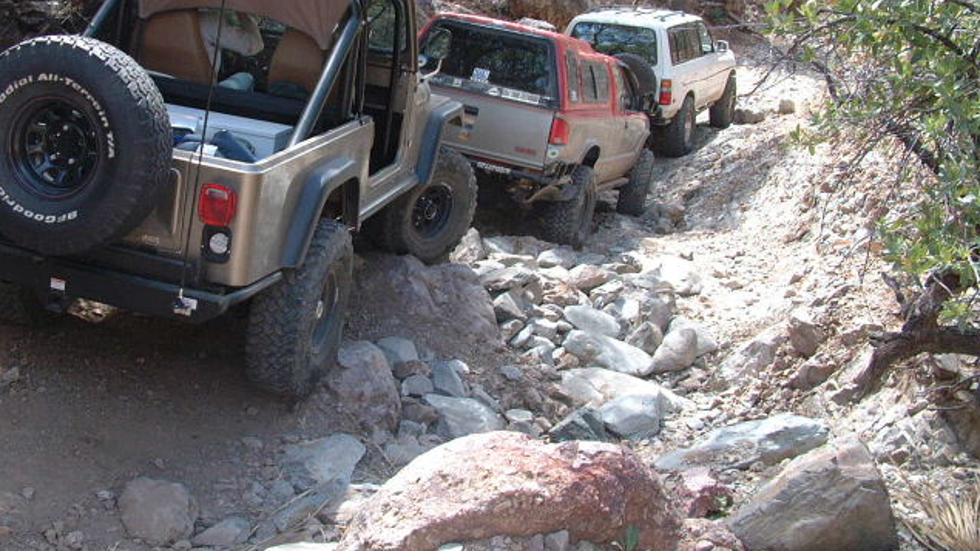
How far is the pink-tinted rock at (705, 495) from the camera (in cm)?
519.1
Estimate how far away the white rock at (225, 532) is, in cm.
480.1
